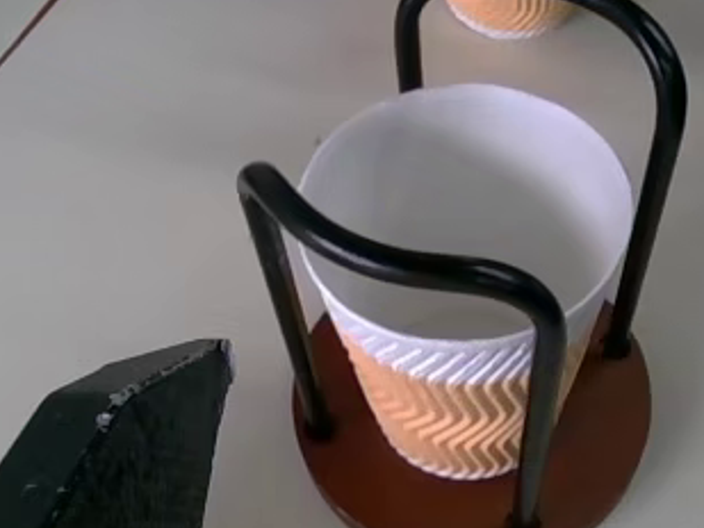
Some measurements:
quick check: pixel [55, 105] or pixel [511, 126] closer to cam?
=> Pixel [511, 126].
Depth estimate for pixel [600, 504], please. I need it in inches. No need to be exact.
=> 9 inches.
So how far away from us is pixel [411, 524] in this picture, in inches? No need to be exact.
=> 9 inches.
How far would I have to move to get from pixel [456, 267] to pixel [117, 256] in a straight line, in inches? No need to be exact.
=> 7 inches.
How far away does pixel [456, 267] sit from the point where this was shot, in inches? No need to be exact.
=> 6 inches.
